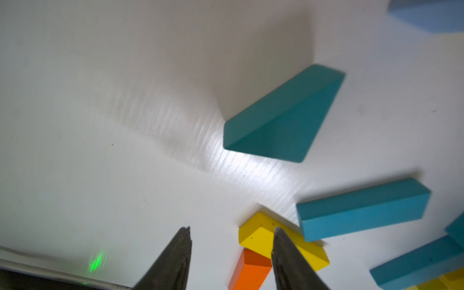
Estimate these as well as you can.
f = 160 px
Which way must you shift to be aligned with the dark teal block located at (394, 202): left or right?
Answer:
Right.
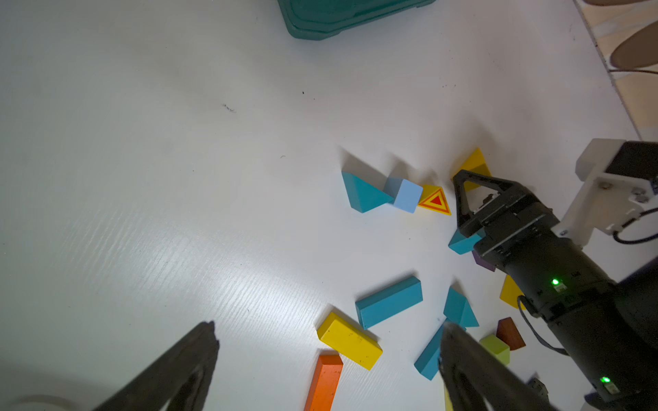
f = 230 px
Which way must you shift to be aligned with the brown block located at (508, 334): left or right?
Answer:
Right.
